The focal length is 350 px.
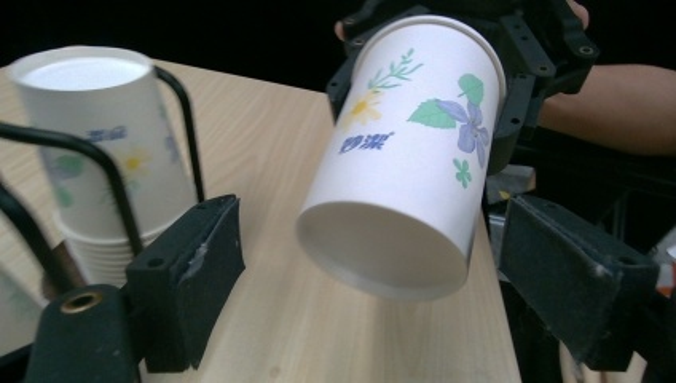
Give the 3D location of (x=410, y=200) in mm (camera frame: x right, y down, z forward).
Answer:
(20, 2, 97)

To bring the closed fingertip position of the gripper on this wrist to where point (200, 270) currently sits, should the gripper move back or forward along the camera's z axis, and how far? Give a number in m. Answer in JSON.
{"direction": "back", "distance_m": 0.041}

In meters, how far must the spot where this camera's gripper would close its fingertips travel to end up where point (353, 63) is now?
0.088

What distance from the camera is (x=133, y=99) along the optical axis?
0.153 meters

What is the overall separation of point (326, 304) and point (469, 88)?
0.176 meters

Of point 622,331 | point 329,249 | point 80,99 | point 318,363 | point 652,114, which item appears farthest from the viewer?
point 652,114

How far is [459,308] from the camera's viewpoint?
0.842ft

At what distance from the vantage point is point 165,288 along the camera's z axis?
2.50 inches

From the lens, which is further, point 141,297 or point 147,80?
point 147,80

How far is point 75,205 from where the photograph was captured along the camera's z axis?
166 millimetres

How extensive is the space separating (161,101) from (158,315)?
14.0cm

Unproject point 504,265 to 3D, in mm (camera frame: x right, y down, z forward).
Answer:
(45, 20, 94)

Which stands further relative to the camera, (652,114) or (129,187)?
(652,114)

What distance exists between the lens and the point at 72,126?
0.145 m

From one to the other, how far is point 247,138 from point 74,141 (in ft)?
0.870

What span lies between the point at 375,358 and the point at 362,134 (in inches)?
6.42

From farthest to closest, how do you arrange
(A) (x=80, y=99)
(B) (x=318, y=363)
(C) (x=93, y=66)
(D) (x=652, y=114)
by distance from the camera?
(D) (x=652, y=114) → (B) (x=318, y=363) → (C) (x=93, y=66) → (A) (x=80, y=99)

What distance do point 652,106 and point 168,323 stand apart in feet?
1.409

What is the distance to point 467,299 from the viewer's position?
0.265 m

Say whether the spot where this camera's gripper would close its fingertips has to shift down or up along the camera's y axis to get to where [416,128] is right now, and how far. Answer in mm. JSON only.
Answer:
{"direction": "up", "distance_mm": 27}

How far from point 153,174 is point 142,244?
3.6 centimetres

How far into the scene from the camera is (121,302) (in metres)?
0.062

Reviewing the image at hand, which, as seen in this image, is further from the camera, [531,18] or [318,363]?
[318,363]

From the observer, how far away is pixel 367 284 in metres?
0.127

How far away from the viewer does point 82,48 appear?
0.172 m

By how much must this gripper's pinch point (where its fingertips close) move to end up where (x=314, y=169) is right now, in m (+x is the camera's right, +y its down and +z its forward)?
(-0.034, -0.030, 0.251)

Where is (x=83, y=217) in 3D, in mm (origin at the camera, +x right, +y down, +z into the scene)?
(-126, 13, 170)
